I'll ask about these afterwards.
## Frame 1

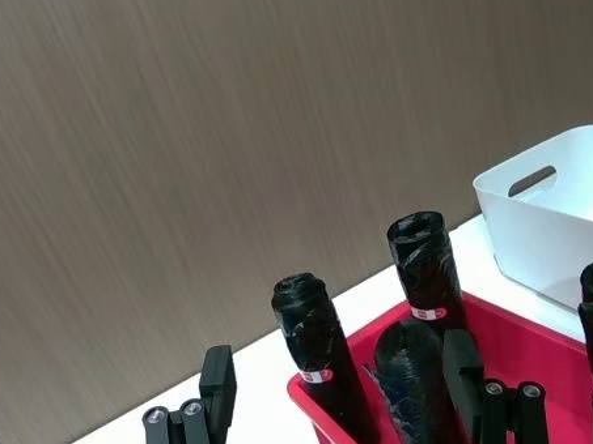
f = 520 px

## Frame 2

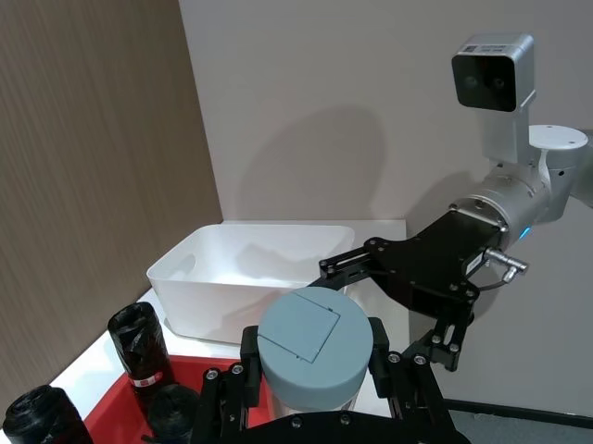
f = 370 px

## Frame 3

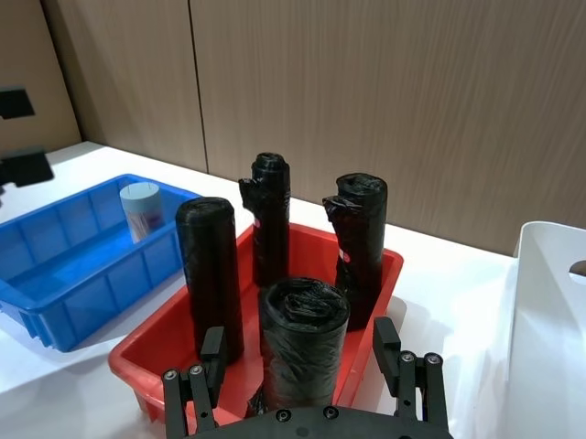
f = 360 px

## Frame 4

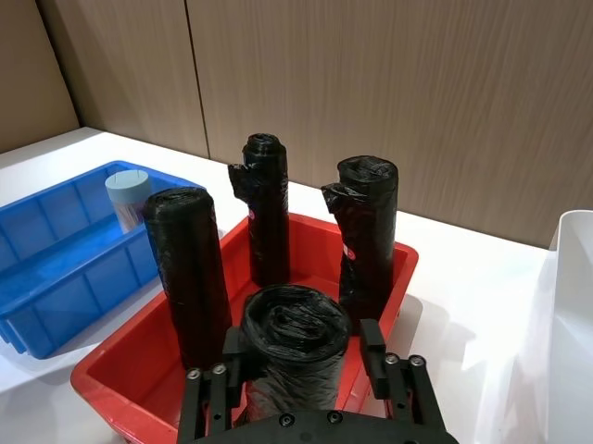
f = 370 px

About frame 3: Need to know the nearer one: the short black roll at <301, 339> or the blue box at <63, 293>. The short black roll
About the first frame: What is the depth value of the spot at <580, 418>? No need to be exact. 0.38 meters
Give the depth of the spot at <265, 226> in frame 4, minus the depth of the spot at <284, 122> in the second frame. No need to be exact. -0.52 meters
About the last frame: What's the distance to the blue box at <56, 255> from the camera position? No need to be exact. 0.44 meters
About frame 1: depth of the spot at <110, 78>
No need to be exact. 0.49 meters
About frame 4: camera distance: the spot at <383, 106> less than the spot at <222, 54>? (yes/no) Yes
